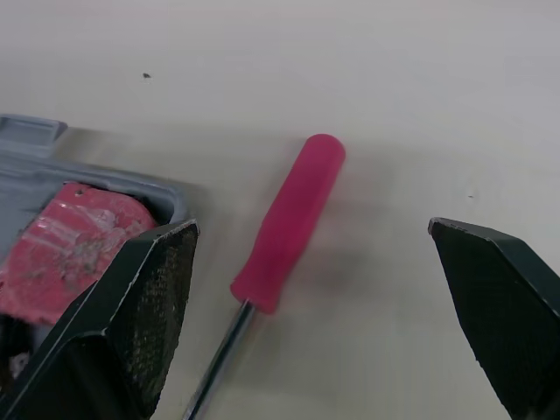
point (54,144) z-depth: 7.5 in
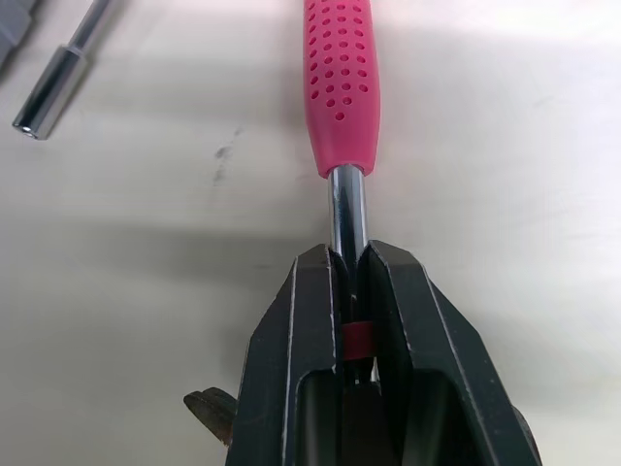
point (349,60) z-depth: 4.2 in
